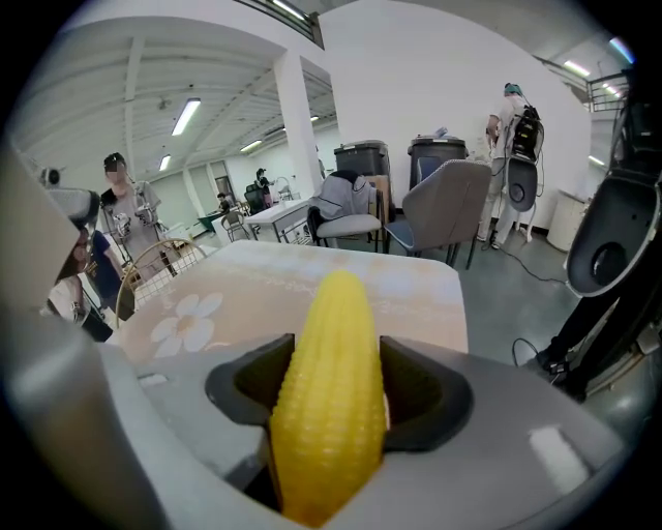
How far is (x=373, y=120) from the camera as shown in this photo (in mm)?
1632

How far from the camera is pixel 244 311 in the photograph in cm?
21.2

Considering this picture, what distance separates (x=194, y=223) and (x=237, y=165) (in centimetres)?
245.7

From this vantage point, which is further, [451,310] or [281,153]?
[281,153]

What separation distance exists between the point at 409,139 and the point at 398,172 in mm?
470

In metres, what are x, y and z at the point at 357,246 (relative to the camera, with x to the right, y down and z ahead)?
(0.249, -0.145, 1.633)

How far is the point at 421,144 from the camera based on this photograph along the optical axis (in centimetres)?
112.2

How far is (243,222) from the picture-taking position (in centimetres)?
316.3

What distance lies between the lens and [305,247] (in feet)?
1.161

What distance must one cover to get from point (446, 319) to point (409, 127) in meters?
2.383

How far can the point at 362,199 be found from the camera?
1126 millimetres

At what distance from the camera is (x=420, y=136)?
3.856 feet

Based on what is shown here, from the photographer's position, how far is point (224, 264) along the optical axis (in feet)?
1.164

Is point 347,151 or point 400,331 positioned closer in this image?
point 400,331

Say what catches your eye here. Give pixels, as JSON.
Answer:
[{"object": "yellow corn cob", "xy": [329, 393]}]

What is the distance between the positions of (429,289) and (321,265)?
0.184m

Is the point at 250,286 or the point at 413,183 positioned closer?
the point at 250,286

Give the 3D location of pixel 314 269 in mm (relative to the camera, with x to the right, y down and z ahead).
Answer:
(-34, 17, 277)
